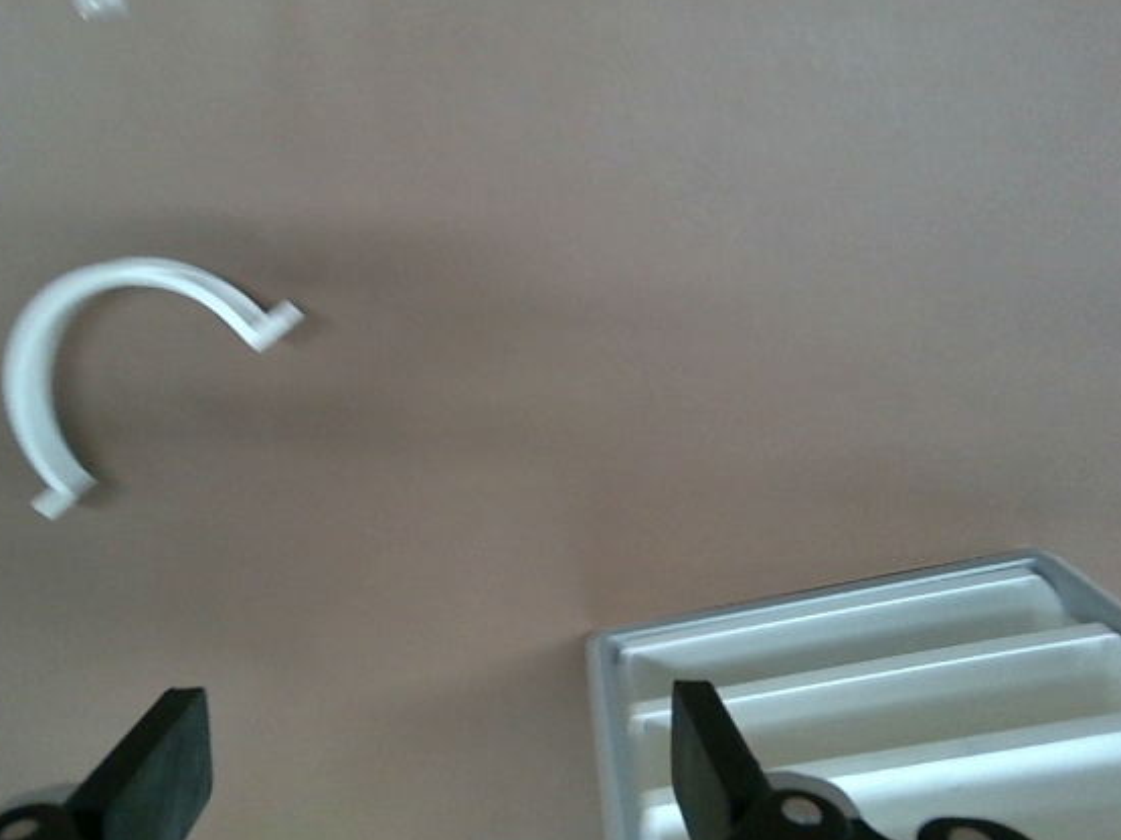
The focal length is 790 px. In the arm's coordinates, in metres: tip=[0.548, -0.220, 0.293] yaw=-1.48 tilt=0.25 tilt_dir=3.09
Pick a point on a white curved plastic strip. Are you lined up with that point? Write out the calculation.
White curved plastic strip: at (45, 318)
Where the gripper would land: (493, 342)
Offset right in the picture ~ -0.249 m
Offset up in the picture ~ 0.020 m
Picture right, in the arm's axes = (cos(yaw), sin(yaw)) = (cos(-1.48), sin(-1.48)) = (0.091, -0.996)
Picture up, in the arm's axes = (-sin(yaw), cos(yaw)) = (0.996, 0.091)
Move = offset right * picture right + offset up * picture up = -0.249 * (0.091, -0.996) + 0.020 * (0.996, 0.091) = (-0.003, 0.250) m
New position = tip + move = (0.548, -0.220) + (-0.003, 0.250) = (0.545, 0.030) m
Length of the move = sqrt((-0.003)**2 + 0.250**2) = 0.250 m
Lined up (within 0.02 m)? 0.250 >= 0.02, so no
